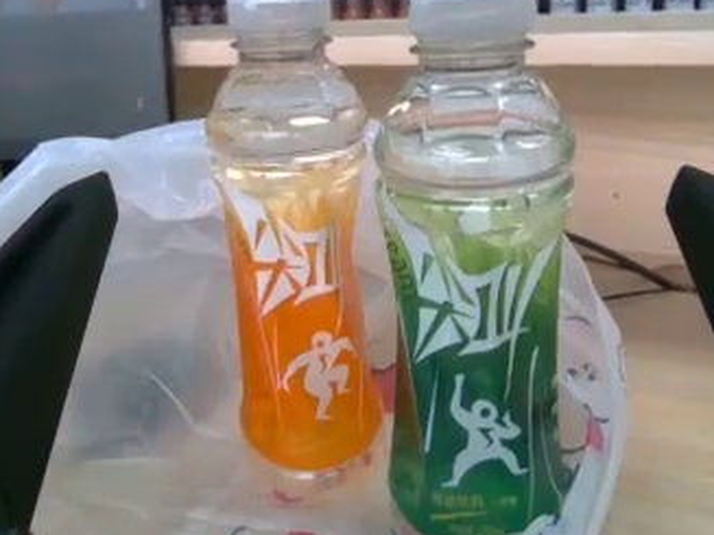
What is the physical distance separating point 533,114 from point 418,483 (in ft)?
0.467

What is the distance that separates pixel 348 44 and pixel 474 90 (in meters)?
0.266

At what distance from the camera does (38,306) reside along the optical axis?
8.8 cm

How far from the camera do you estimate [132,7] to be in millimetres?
474

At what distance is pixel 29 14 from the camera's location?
0.479 meters

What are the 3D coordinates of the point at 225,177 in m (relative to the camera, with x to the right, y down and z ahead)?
(-0.050, -0.035, 0.270)

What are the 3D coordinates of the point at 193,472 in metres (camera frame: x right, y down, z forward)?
(-0.077, 0.096, 0.338)

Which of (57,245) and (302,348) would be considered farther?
(302,348)

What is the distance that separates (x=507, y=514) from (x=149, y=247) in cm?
20.4

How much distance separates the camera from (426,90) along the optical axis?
0.218m

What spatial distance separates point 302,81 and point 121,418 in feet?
0.643

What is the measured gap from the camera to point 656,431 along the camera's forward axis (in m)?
0.354

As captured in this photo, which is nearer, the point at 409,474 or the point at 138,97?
the point at 409,474

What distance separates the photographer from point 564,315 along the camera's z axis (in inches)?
12.75

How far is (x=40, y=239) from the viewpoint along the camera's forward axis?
98 millimetres

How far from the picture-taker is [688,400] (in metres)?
0.374

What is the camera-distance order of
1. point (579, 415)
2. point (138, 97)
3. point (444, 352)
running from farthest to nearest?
1. point (138, 97)
2. point (579, 415)
3. point (444, 352)

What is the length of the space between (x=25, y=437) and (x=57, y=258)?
0.024 meters

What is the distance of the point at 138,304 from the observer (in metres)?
0.364

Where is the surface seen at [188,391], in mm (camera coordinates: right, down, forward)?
(-87, 64, 371)

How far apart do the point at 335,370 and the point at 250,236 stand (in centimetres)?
7.0

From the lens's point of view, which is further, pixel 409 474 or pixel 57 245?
pixel 409 474

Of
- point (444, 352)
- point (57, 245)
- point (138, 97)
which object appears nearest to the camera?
point (57, 245)
